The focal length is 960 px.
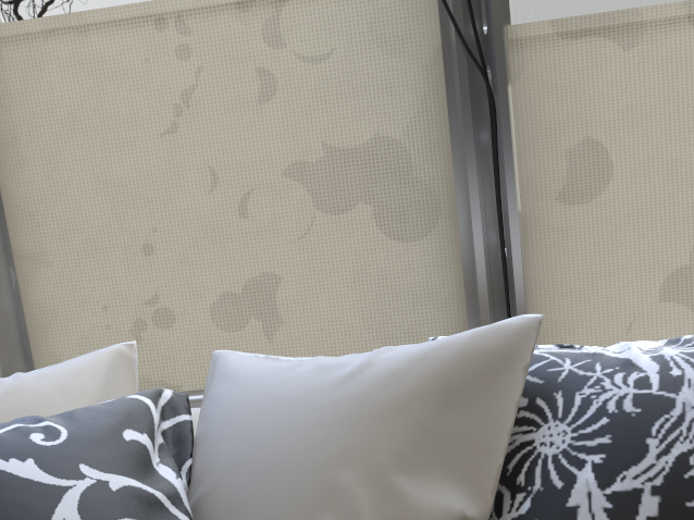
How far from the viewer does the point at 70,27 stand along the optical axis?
2628 mm

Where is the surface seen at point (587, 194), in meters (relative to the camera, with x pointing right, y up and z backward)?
(0.65, 0.18, -2.68)

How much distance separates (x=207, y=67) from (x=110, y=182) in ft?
1.41

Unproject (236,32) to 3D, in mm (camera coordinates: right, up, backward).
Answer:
(-301, 620, -2616)

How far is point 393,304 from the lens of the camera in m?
2.76

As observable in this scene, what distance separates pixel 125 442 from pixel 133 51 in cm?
164

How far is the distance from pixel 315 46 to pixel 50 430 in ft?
5.42

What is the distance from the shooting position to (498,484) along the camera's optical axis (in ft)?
4.03

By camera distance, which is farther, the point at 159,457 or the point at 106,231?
the point at 106,231

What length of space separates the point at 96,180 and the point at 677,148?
159 centimetres

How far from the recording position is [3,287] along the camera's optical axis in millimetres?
2760

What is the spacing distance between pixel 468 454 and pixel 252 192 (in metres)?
1.61

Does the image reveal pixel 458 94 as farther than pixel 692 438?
Yes

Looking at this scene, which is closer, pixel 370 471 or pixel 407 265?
pixel 370 471

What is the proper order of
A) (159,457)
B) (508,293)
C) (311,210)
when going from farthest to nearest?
(311,210)
(508,293)
(159,457)

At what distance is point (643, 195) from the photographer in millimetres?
2669

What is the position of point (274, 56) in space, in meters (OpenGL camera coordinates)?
(-0.20, 0.55, -2.63)

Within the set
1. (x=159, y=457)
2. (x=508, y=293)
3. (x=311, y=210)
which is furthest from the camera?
(x=311, y=210)

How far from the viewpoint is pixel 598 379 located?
1.25 metres

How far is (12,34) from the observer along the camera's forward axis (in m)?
2.62

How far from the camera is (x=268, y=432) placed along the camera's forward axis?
1.27m

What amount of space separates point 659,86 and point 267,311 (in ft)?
3.99

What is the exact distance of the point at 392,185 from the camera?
2.69 m
